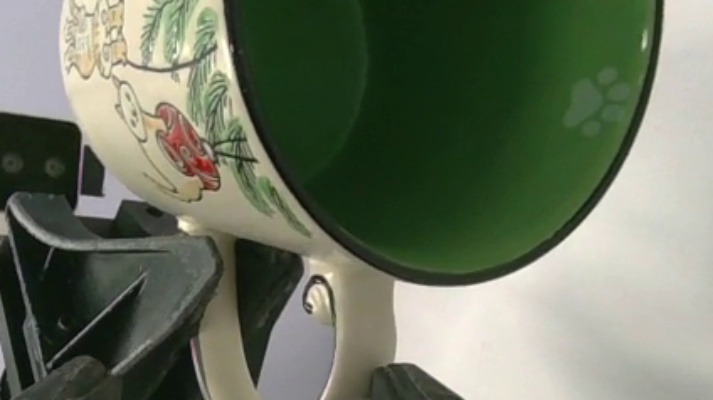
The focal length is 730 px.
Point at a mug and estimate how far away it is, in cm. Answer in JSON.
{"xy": [362, 51], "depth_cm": 22.1}
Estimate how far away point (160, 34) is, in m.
0.141
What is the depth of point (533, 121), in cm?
17.2
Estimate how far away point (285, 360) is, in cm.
78.3
